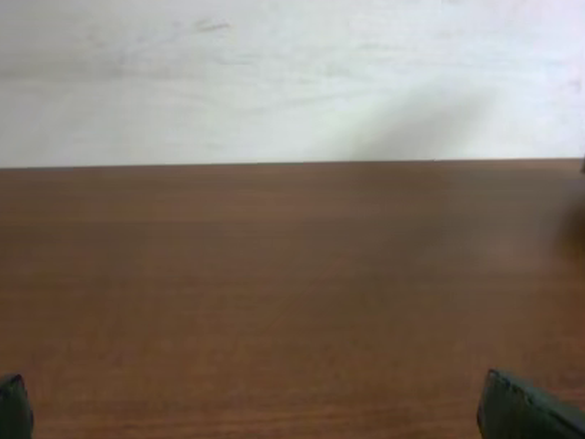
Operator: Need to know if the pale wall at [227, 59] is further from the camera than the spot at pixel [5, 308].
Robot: Yes.
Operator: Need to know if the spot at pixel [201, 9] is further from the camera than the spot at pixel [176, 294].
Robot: Yes.
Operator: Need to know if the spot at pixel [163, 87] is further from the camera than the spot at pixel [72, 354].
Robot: Yes.
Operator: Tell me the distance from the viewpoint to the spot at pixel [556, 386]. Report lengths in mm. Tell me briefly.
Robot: 319 millimeters from the camera.
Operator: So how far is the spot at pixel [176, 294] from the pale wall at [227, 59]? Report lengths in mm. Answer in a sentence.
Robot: It comes to 315 millimeters.
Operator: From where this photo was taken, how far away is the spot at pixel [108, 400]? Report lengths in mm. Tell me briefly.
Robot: 292 millimeters from the camera.
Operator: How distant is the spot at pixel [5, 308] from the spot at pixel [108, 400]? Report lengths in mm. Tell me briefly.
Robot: 145 millimeters
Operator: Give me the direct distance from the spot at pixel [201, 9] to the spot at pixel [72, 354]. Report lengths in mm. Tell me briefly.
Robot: Around 407 millimeters.
